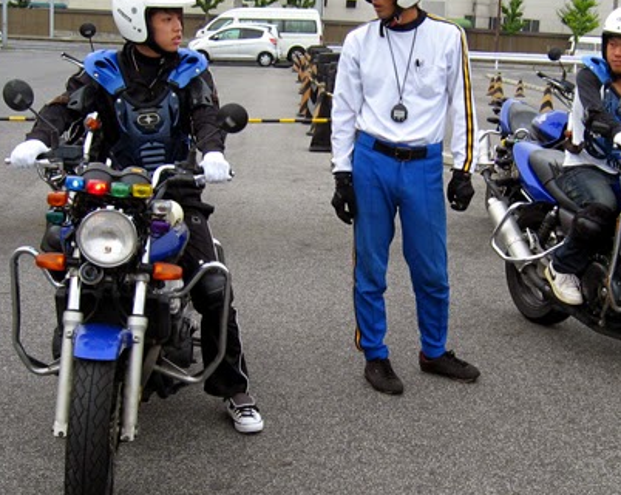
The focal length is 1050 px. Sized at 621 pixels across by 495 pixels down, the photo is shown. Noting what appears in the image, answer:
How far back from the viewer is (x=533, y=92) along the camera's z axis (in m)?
29.2

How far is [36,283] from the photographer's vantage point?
6.93 meters

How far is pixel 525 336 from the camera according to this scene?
20.1 ft

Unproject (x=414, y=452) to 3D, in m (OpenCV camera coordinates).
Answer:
(0.44, 0.86, 4.40)

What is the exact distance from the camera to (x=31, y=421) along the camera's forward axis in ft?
15.2

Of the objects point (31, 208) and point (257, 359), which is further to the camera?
point (31, 208)

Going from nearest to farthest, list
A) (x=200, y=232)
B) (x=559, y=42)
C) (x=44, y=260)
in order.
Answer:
(x=44, y=260) < (x=200, y=232) < (x=559, y=42)

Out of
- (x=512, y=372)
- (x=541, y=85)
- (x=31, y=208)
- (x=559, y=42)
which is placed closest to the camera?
(x=512, y=372)

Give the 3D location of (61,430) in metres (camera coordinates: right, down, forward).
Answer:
(-0.84, 0.61, 3.57)

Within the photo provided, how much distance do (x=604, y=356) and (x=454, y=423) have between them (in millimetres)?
1449

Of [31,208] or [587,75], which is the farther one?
[31,208]

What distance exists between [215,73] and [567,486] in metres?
31.7

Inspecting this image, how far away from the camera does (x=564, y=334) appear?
6199 millimetres

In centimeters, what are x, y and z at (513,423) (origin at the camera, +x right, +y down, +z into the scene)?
(93, 80, 475)

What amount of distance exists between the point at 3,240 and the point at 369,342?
413 centimetres

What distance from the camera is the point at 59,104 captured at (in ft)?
15.1

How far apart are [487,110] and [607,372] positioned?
1603cm

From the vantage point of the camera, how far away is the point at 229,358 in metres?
4.58

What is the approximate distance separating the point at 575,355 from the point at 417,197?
4.84 feet

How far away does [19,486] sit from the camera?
13.1ft

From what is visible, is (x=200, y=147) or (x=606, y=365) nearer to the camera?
(x=200, y=147)

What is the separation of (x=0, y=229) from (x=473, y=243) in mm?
3882

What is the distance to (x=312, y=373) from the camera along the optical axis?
5.37 metres
